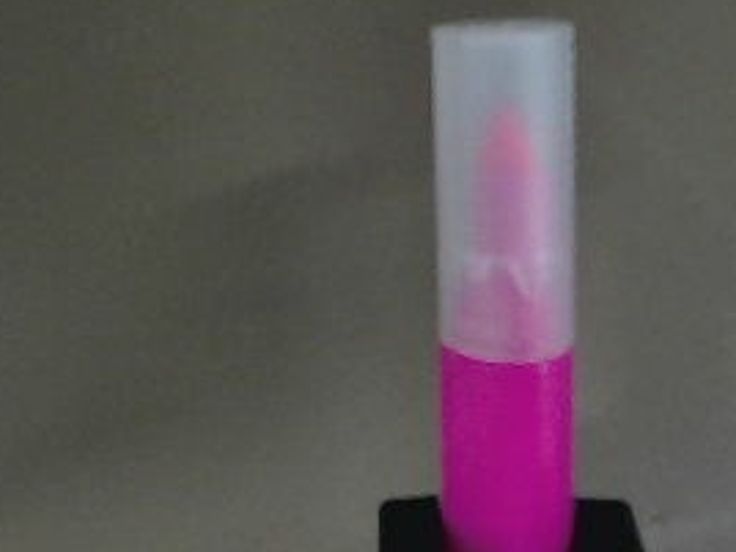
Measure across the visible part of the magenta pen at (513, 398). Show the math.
Real size ≈ 1.5 cm
Edges: (443, 398), (572, 398)
Size in the image = 572 - 443 = 129 px
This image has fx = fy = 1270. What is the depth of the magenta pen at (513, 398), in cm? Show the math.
Depth = focal length · real size / size in the image = 1270 · 1.5 / 129 = 14.8 cm
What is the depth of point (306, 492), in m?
0.201
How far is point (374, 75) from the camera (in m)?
0.188
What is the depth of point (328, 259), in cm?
19.4
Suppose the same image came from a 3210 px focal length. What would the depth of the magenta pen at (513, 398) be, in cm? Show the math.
Depth = focal length · real size / size in the image = 3210 · 1.5 / 129 = 37.3 cm
